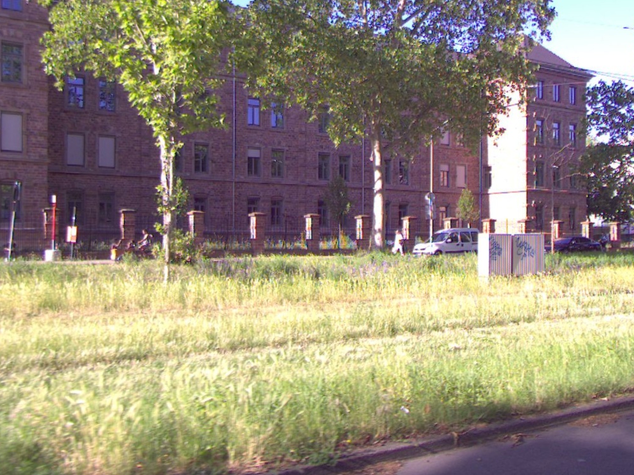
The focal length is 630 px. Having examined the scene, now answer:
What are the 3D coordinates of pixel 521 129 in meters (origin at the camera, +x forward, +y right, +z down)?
(56.57, 18.39, -9.41)

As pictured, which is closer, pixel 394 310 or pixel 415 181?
pixel 394 310

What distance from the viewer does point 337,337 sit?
25.0ft

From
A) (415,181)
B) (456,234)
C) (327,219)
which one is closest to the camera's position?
(456,234)

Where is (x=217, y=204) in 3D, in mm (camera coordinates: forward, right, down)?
(47379, -7571, -2426)

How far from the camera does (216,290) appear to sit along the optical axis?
12.6m

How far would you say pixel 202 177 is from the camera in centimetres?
4678

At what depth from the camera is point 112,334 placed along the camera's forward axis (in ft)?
24.4

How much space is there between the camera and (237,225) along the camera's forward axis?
158ft

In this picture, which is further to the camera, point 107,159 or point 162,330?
point 107,159

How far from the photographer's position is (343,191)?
4576cm

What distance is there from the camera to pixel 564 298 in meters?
11.5

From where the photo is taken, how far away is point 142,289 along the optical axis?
12599mm

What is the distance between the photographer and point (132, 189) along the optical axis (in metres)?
44.1

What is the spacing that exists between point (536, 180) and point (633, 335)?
5365 centimetres

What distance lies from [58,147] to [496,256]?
111 feet

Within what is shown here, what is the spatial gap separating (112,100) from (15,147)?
9.78m

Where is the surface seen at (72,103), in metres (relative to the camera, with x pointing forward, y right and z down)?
(41.98, -16.44, -8.71)

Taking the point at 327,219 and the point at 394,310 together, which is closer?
the point at 394,310

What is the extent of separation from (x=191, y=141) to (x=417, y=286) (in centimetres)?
3497

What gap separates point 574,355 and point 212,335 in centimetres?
411

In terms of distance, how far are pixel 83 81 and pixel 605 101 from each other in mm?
33699

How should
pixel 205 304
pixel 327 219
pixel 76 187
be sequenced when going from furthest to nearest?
pixel 327 219, pixel 76 187, pixel 205 304
